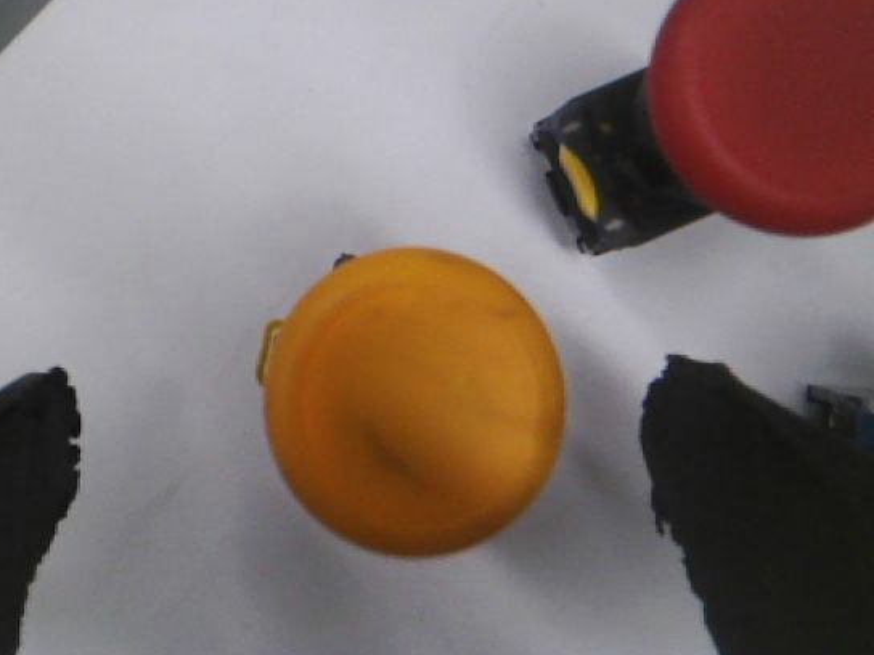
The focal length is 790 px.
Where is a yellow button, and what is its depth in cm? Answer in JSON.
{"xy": [415, 378], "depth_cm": 9.8}
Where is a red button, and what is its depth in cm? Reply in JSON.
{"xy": [762, 66], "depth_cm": 10.1}
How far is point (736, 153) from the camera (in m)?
0.100
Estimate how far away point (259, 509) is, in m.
0.171
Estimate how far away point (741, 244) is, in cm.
17.4
